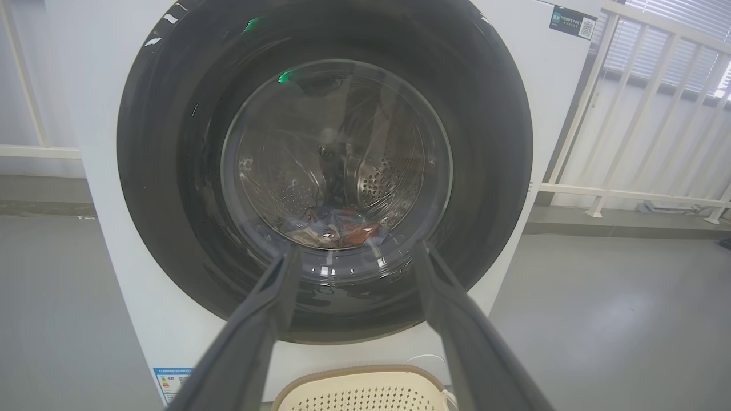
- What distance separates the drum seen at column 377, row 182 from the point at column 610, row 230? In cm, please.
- 155.7 cm
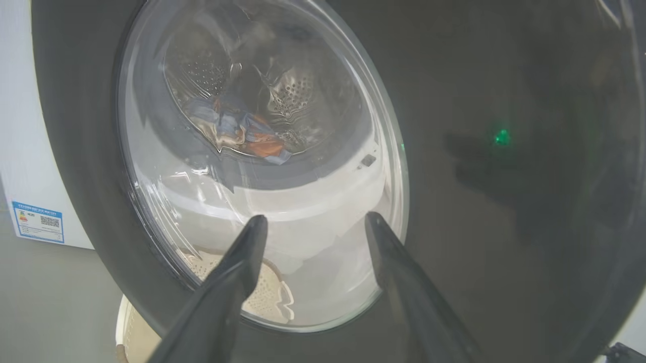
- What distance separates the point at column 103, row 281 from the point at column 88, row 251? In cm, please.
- 7.1 cm
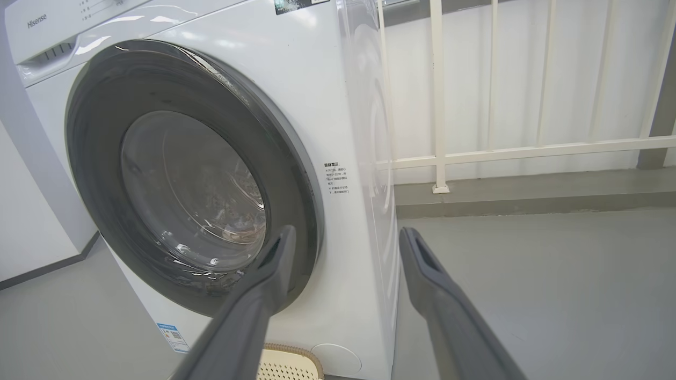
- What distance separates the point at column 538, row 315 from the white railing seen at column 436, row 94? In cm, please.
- 75.8 cm
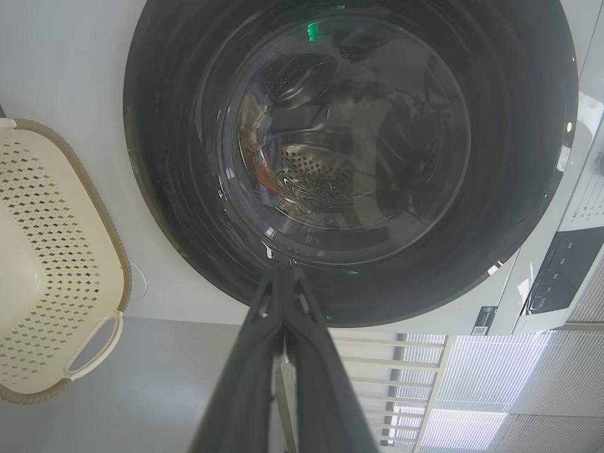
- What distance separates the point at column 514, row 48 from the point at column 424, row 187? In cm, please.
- 16.5 cm
